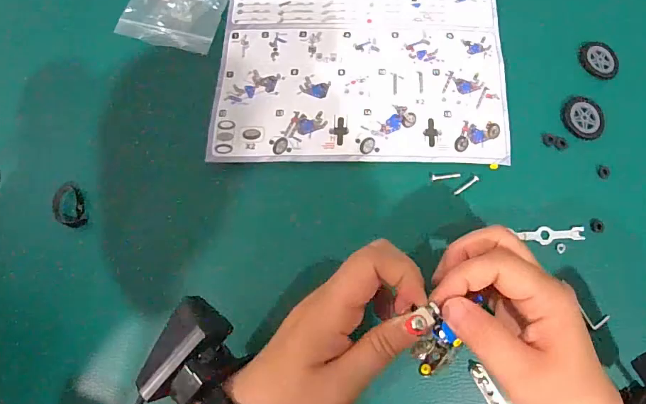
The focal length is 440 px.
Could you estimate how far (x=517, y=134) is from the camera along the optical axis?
0.31 meters

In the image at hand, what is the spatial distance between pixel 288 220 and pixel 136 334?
156mm

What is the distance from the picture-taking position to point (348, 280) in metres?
0.21

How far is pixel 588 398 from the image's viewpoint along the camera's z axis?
18.4 centimetres

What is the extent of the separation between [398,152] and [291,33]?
0.14m

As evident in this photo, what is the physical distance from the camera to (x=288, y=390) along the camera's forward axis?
207 millimetres

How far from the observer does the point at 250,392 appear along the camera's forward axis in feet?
0.71

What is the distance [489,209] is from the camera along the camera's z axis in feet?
0.99

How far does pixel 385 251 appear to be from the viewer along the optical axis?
216 mm

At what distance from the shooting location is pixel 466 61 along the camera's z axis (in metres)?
0.33

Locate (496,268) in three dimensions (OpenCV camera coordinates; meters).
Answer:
(0.087, 0.033, 0.207)

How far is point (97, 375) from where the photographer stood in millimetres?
315

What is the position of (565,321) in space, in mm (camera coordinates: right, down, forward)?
(120, 60, 189)

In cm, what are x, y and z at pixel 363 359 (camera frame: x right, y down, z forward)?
(1.9, 7.9, 20.9)

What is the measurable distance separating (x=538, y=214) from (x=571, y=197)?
31mm
